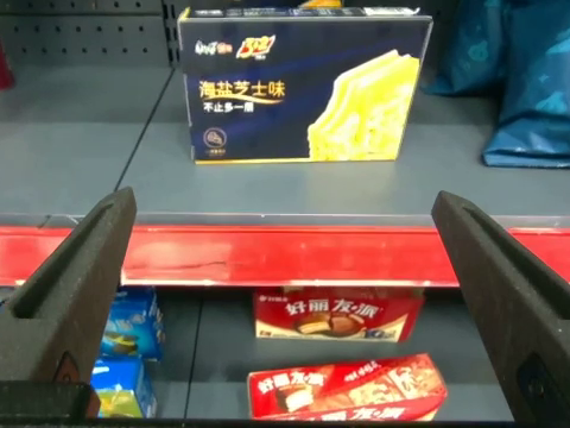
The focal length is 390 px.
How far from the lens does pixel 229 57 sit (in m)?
0.249

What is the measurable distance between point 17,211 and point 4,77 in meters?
0.232

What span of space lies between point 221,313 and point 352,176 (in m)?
0.441

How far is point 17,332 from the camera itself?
0.067 metres

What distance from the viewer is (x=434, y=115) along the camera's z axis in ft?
1.211

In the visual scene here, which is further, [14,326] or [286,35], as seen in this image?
[286,35]

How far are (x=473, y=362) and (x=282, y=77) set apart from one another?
562 millimetres

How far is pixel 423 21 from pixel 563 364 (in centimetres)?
22.8

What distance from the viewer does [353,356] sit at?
2.005ft

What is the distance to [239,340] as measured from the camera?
61.9 centimetres

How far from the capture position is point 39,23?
426 mm

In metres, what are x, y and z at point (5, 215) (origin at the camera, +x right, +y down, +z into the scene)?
(-0.184, 0.001, 0.242)

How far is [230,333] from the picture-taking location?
0.626 meters

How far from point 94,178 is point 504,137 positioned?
0.313 metres

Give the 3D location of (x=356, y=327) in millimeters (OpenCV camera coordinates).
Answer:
(112, 178, 615)

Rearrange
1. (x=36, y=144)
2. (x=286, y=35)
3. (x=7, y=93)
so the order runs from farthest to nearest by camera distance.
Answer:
1. (x=7, y=93)
2. (x=36, y=144)
3. (x=286, y=35)

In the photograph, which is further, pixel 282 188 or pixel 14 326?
pixel 282 188

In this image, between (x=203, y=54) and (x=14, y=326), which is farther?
(x=203, y=54)

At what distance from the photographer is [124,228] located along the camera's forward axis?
107 mm

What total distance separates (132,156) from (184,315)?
0.409 m

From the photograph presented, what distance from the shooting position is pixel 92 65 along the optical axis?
0.451m

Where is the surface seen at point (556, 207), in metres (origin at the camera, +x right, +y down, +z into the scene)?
(0.179, -0.004, 0.267)

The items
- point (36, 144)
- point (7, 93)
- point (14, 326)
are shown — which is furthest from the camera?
point (7, 93)
